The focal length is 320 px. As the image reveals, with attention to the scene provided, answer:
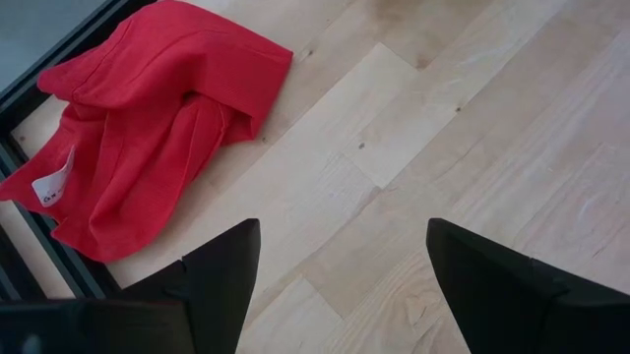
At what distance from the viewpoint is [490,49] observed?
0.882ft

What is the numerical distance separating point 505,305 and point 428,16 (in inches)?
11.10

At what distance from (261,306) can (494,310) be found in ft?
0.672

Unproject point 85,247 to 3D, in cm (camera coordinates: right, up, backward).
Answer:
(-18.8, -5.5, -25.6)

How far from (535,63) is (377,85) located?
13.0 cm

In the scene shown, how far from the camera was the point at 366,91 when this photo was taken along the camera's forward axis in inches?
10.83

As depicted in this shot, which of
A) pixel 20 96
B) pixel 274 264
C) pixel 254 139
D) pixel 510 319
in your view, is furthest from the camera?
pixel 20 96

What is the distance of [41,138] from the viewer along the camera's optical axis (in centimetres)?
30.9

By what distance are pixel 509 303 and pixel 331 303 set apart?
0.613ft

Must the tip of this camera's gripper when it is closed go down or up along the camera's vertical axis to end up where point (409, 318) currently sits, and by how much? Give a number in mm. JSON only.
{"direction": "down", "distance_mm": 81}

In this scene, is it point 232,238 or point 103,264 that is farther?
point 103,264

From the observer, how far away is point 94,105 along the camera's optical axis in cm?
24.4

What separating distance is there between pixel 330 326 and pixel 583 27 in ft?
1.045

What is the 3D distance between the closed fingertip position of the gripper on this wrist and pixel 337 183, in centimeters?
15.2

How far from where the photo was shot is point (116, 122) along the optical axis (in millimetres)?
262

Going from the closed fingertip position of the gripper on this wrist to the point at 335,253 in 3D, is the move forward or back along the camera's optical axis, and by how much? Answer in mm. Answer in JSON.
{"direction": "forward", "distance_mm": 139}

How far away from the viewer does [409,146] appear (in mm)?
259

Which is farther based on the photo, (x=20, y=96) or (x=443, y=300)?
(x=20, y=96)

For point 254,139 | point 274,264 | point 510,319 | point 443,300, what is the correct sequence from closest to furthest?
1. point 510,319
2. point 443,300
3. point 274,264
4. point 254,139

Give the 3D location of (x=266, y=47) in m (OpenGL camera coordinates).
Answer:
(-0.044, 0.115, -0.276)

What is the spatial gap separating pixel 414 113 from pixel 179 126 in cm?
19.2

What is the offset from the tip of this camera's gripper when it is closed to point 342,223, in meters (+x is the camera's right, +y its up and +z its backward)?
(0.009, -0.015, -0.143)

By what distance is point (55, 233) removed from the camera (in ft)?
0.832

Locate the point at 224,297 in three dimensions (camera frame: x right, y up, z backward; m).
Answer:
(-0.022, -0.028, -0.075)

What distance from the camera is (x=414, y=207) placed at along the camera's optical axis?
24.8 cm

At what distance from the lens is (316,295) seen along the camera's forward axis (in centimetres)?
24.3

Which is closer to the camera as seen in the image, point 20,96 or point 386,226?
point 386,226
